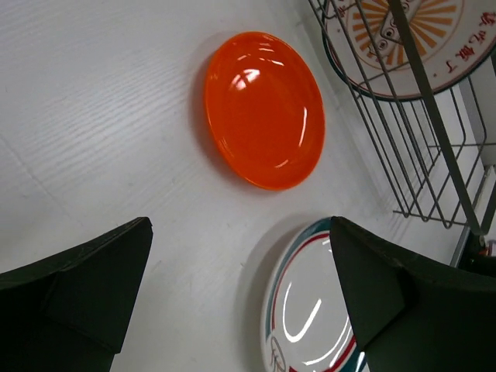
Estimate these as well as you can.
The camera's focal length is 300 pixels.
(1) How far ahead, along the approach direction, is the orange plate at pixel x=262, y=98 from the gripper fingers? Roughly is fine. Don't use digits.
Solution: seven inches
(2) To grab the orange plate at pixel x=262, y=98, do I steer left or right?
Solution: right
